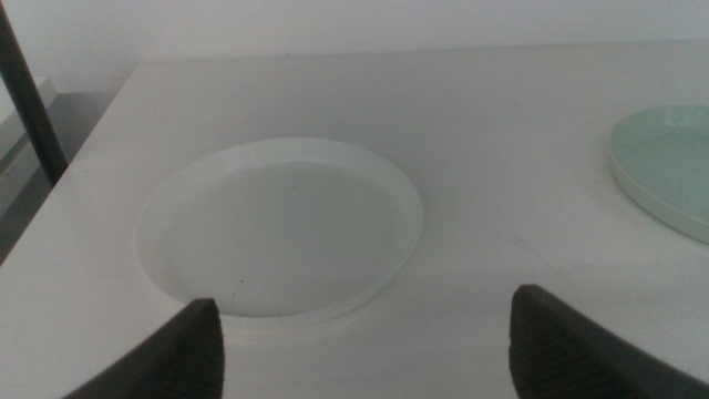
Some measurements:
the mint green bowl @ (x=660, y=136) from gripper fingertips: 42.0 cm
EE-frame delta to the dark pole: left by 24.7 cm, then up by 1.8 cm, then forward by 27.1 cm
